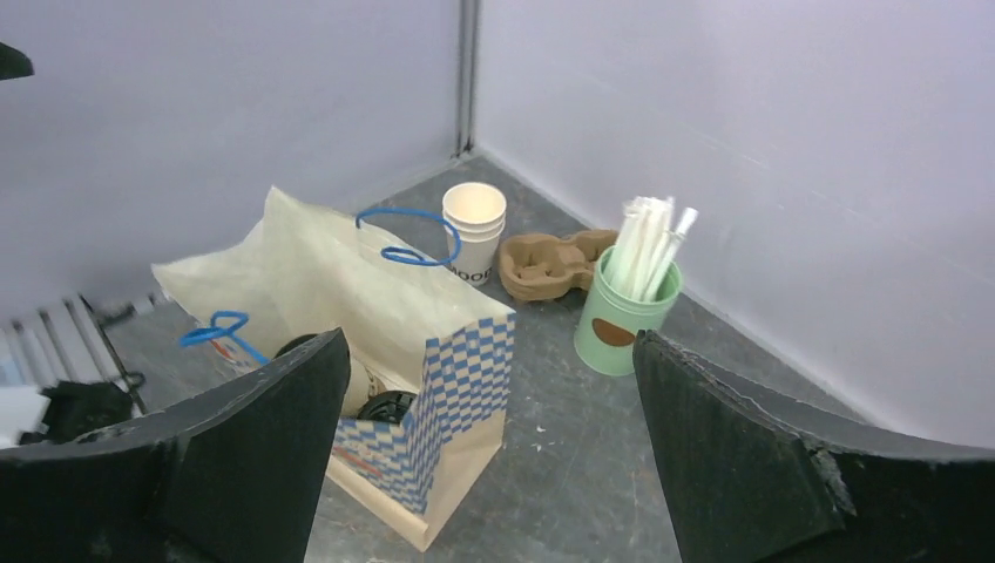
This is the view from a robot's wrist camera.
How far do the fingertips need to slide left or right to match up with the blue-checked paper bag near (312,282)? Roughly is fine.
Looks like 0.19 metres left.
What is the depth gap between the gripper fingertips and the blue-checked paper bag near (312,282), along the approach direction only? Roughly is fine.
Approx. 0.25 metres.
